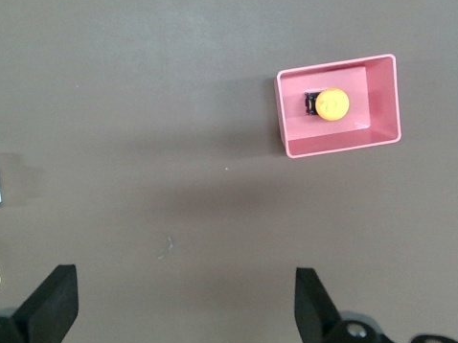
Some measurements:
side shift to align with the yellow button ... 15 cm right
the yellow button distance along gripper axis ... 28 cm
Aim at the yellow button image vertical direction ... Up
